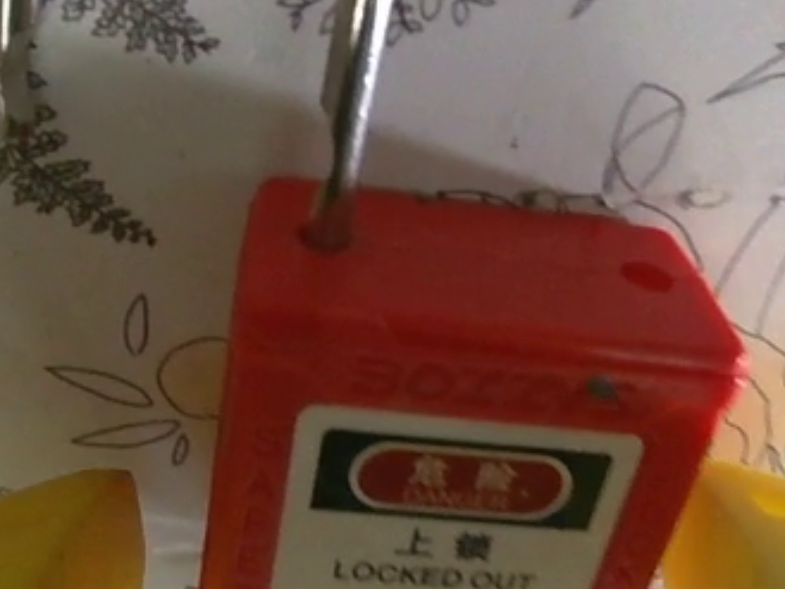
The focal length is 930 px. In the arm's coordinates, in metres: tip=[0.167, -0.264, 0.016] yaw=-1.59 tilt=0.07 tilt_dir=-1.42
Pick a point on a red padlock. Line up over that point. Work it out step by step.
Red padlock: at (464, 480)
Spot straight below the gripper: (402, 510)
Gap right in the image ≈ 0.004 m
Gap up in the image ≈ 0.019 m
Image right, in the arm's axes = (cos(yaw), sin(yaw)) = (cos(-1.59), sin(-1.59)) = (-0.019, -1.000)
Image up, in the arm's axes = (-sin(yaw), cos(yaw)) = (1.000, -0.019)
Move = gap right · image right + gap up · image up = 0.004 · (-0.019, -1.000) + 0.019 · (1.000, -0.019) = (0.019, -0.004) m
New position = tip + move = (0.167, -0.264) + (0.019, -0.004) = (0.186, -0.268) m
Distance to move = √(0.019² + (-0.004)²) = 0.019 m
Lined up before moving (within 0.02 m)? 0.019 < 0.02, so yes
